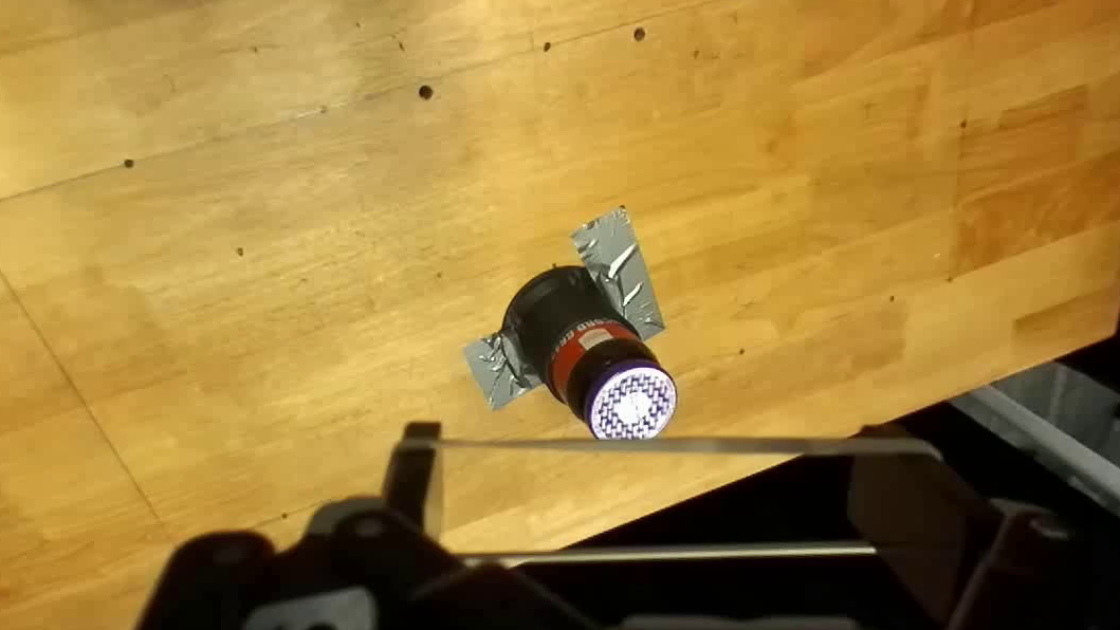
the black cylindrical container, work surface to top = 13.0 cm
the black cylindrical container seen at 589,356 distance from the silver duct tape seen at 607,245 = 11.7 cm
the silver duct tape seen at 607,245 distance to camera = 62.0 cm
